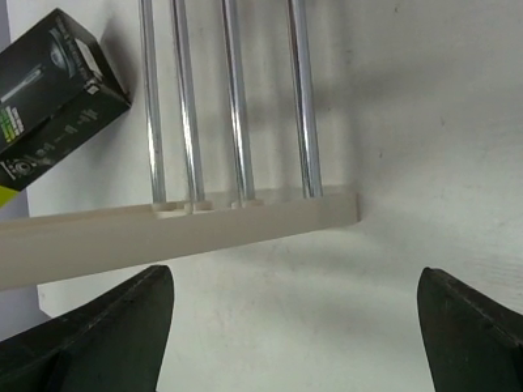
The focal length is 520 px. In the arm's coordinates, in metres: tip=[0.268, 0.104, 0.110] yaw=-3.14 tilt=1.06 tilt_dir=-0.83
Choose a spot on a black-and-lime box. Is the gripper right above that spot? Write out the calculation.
Black-and-lime box: at (50, 92)
Spot straight below the gripper: (482, 222)
Offset right in the image ≈ -0.362 m
Offset up in the image ≈ 0.065 m
Image right, in the arm's axes = (cos(yaw), sin(yaw)) = (cos(-3.14), sin(-3.14)) = (-1.000, -0.002)
Image up, in the arm's axes = (-sin(yaw), cos(yaw)) = (0.002, -1.000)
Move = offset right · image right + offset up · image up = -0.362 · (-1.000, -0.002) + 0.065 · (0.002, -1.000) = (0.362, -0.064) m
Target = tip + move = (0.268, 0.104) + (0.362, -0.064) = (0.630, 0.040) m
Distance to move = √(0.362² + (-0.064)²) = 0.368 m
Lined up (within 0.02 m)? 0.368 ≥ 0.02, so no
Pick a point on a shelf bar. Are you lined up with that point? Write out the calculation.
Shelf bar: at (300, 42)
Spot straight below the gripper: (482, 222)
Offset right in the image ≈ -0.092 m
Offset up in the image ≈ 0.081 m
Image right, in the arm's axes = (cos(yaw), sin(yaw)) = (cos(-3.14), sin(-3.14)) = (-1.000, -0.002)
Image up, in the arm's axes = (-sin(yaw), cos(yaw)) = (0.002, -1.000)
Move = offset right · image right + offset up · image up = -0.092 · (-1.000, -0.002) + 0.081 · (0.002, -1.000) = (0.092, -0.081) m
Target = tip + move = (0.268, 0.104) + (0.092, -0.081) = (0.360, 0.023) m
Distance to move = √(0.092² + (-0.081)²) = 0.123 m
Lined up (within 0.02 m)? 0.123 ≥ 0.02, so no
